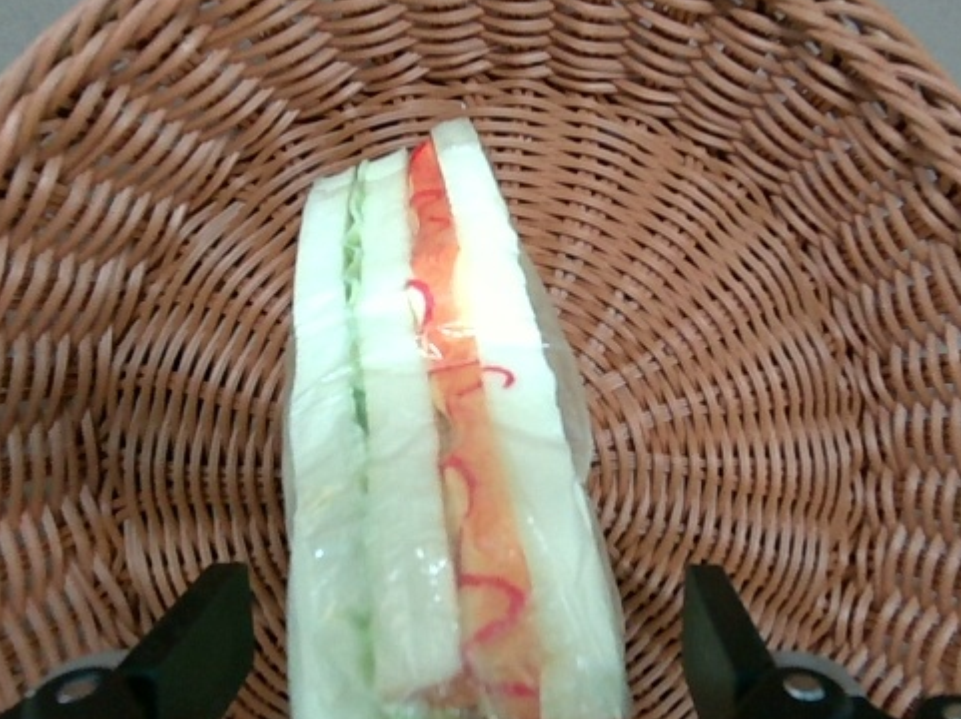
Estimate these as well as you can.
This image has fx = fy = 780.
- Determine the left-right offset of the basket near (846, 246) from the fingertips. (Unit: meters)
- 0.100 meters right.
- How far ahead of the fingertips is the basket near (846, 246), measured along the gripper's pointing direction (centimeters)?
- Roughly 6.4 centimeters.
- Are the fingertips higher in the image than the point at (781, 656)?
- Yes.
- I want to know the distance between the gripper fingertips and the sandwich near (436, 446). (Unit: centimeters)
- Roughly 4.6 centimeters.
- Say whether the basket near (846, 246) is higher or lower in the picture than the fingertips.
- Higher.
